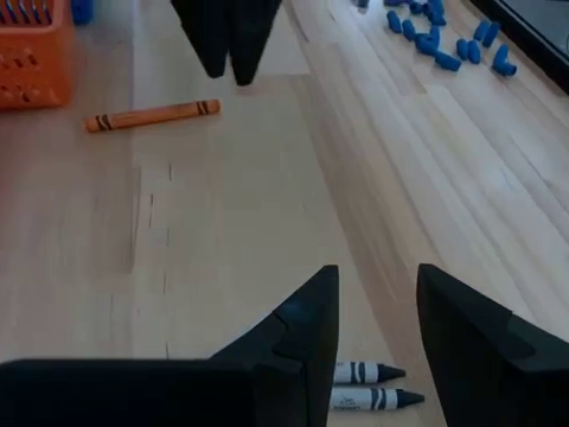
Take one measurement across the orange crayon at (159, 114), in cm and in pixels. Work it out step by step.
True size ≈ 8.1 cm
Endpoints: (86, 125), (219, 106)
Size in the image = sqrt((219 - 86)^2 + (125 - 106)^2) = 134 px
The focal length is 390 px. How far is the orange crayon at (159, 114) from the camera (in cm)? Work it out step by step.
Distance = focal length * true size / size in the image = 390 * 8.1 / 134 = 23.6 cm
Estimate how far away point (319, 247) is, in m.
0.21
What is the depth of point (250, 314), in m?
0.18
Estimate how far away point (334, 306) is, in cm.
8.5
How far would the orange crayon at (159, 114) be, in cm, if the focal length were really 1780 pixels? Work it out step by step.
Distance = focal length * true size / size in the image = 1780 * 8.1 / 134 = 107.6 cm
